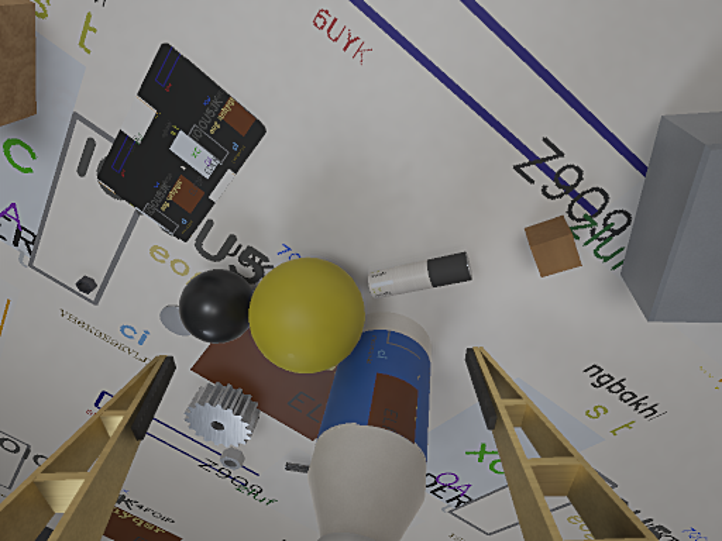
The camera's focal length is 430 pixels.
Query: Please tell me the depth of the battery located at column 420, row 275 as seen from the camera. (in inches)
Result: The battery located at column 420, row 275 sits about 8.3 inches away.
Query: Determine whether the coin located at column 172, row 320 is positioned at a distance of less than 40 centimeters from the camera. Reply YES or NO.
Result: YES.
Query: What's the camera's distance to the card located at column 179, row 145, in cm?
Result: Somewhere near 20.6 centimeters.
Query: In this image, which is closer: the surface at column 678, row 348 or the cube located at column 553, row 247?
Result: Should be the cube located at column 553, row 247.
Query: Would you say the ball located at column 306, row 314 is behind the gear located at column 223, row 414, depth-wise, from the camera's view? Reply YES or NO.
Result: NO.
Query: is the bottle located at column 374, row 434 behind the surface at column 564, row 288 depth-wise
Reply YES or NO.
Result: NO.
